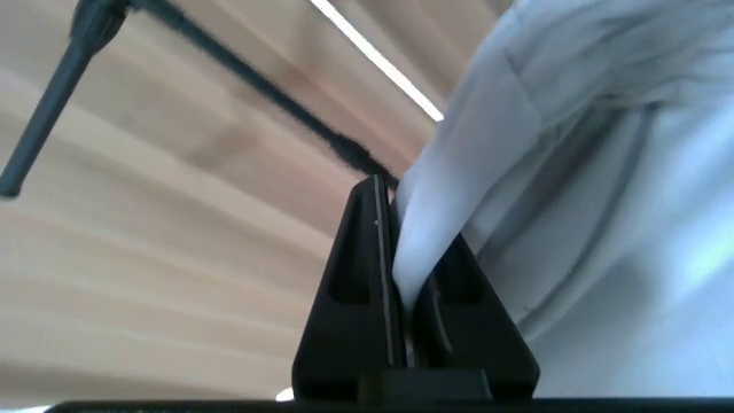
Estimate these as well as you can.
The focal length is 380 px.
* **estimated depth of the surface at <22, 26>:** 46.8 centimetres.
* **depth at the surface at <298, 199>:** 88.5 centimetres.
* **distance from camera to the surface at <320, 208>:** 92.7 centimetres.
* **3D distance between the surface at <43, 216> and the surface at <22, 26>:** 33.2 centimetres.
